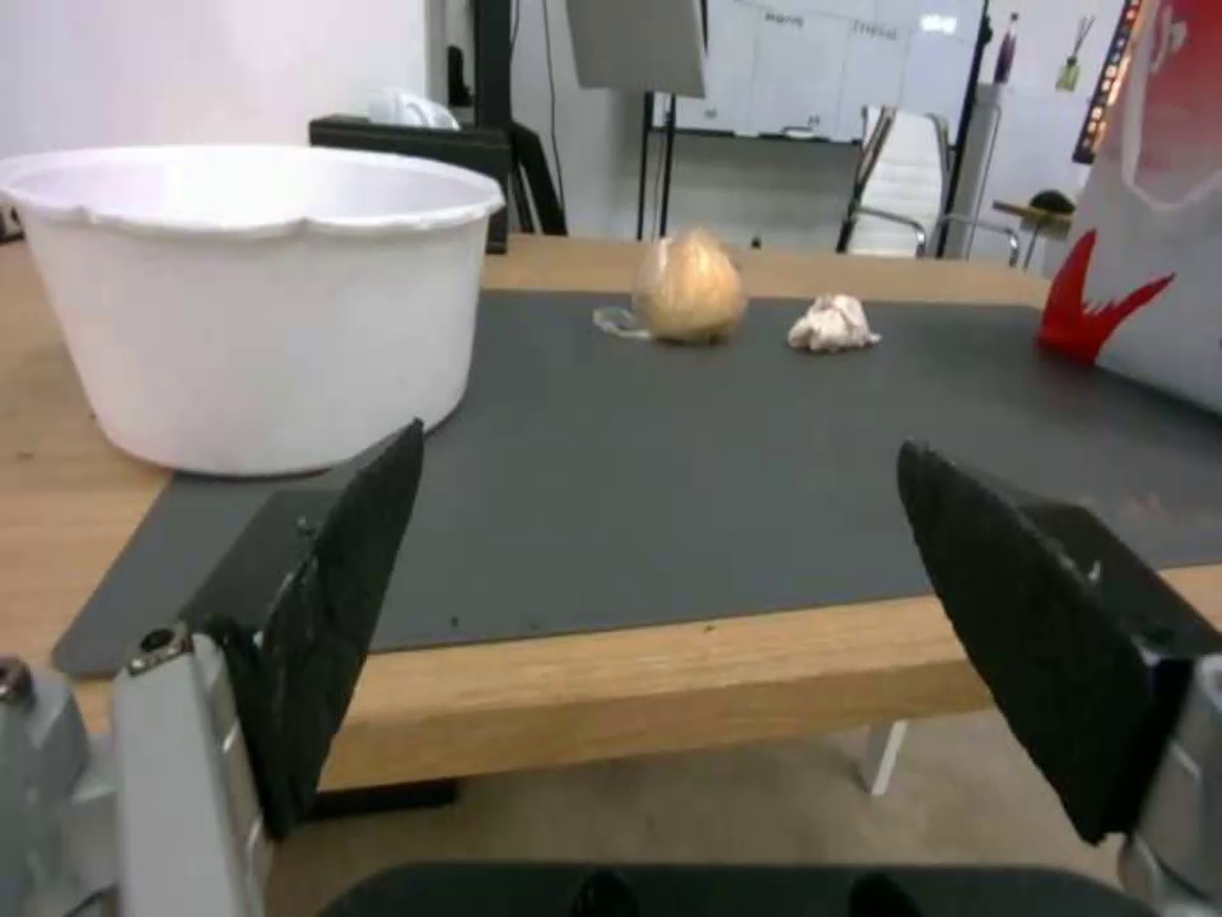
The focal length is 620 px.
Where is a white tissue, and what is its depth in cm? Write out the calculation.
Location: (834, 326)
Edge pixels: (794, 323), (867, 323)
Span in the image = 867 − 794 = 73 px
Real span ≈ 6.2 cm
Depth = focal length × real span / span in the image = 620 × 6.2 / 73 = 52.7 cm
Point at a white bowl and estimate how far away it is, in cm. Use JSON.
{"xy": [265, 303], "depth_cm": 26.6}
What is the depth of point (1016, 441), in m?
0.41
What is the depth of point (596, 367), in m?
0.44
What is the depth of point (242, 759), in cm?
7.6
